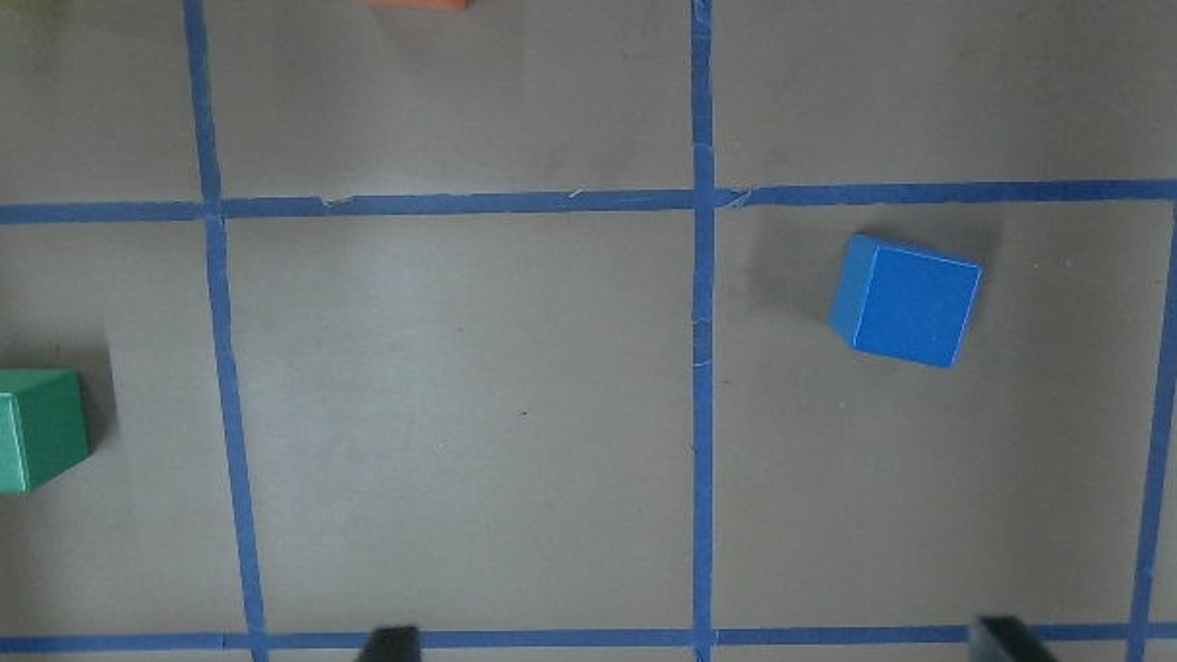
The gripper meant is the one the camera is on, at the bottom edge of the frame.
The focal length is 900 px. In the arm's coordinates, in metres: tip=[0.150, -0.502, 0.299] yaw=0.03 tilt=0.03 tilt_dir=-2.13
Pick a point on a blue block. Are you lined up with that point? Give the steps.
Blue block: at (905, 299)
Where the gripper would land: (657, 351)
Error right in the picture: about 0.110 m
Error up in the picture: about 0.030 m
Picture right, in the arm's axes = (cos(yaw), sin(yaw)) = (cos(0.03), sin(0.03)) = (1.000, 0.030)
Picture up, in the arm's axes = (-sin(yaw), cos(yaw)) = (-0.030, 1.000)
Move = error right * picture right + error up * picture up = 0.110 * (1.000, 0.030) + 0.030 * (-0.030, 1.000) = (0.109, 0.033) m
Goal = tip + move = (0.150, -0.502) + (0.109, 0.033) = (0.259, -0.469) m
Distance to move = sqrt(0.109^2 + 0.033^2) = 0.114 m
Lined up (within 0.02 m)? 0.114 >= 0.02, so no
